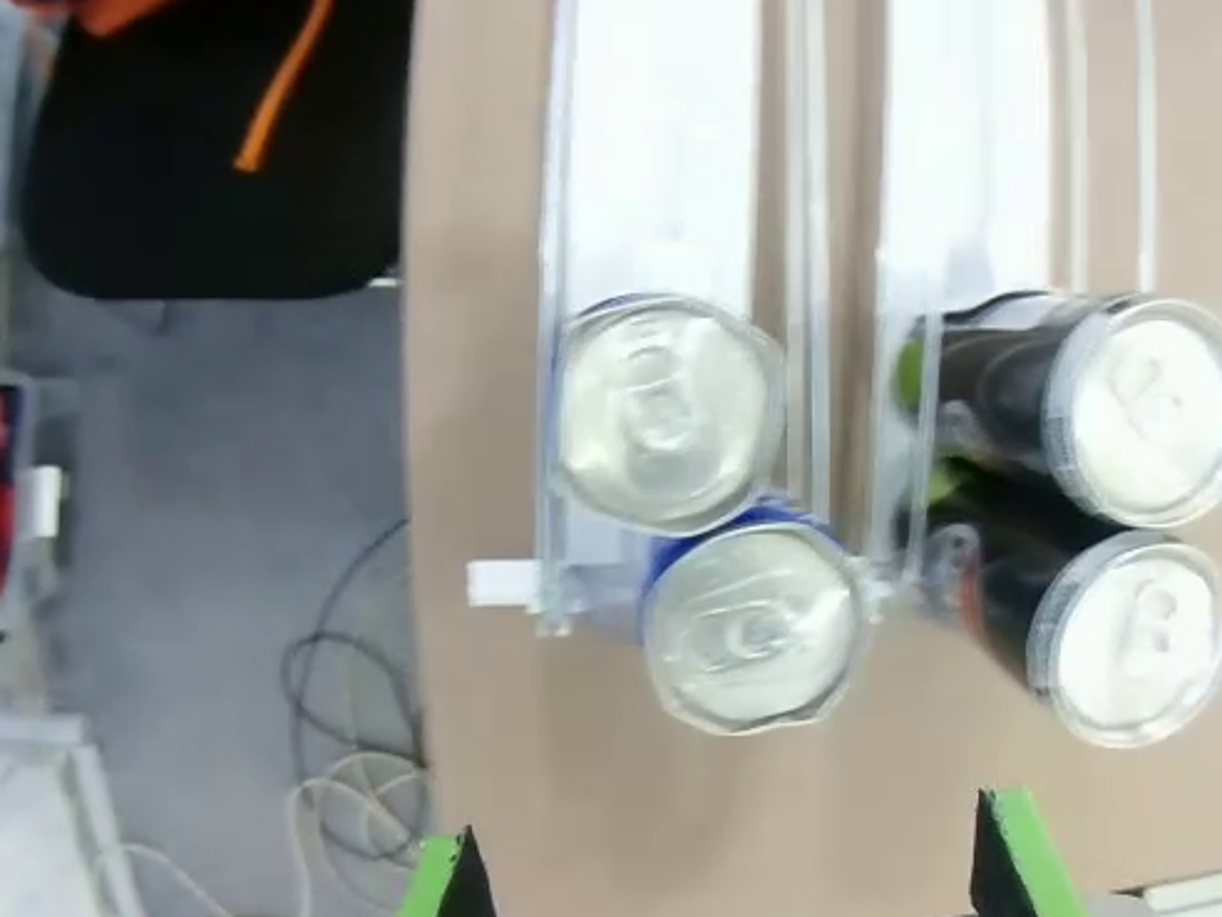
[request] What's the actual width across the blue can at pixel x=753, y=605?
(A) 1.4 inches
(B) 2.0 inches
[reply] B
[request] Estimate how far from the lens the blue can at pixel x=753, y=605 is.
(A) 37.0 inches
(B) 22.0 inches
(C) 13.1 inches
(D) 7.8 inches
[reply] D
